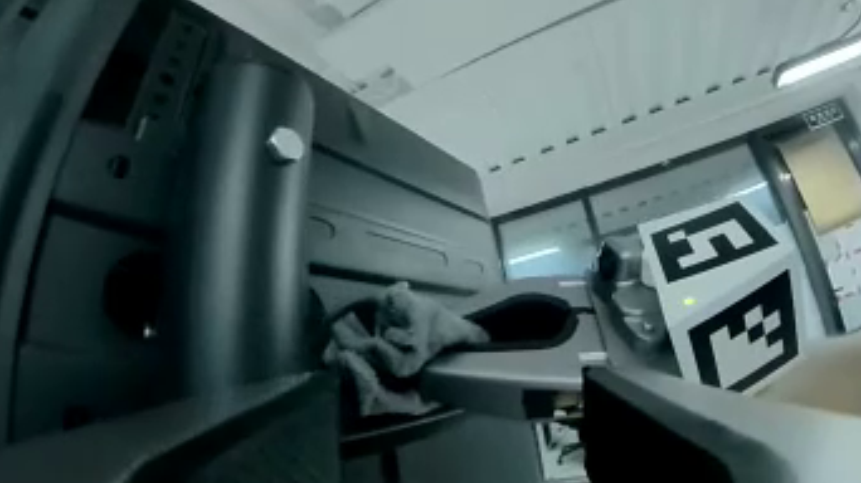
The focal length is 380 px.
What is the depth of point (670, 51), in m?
2.31
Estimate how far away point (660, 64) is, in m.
2.43
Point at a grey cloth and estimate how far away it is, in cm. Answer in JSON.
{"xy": [391, 335], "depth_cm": 17.1}
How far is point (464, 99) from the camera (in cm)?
251.2
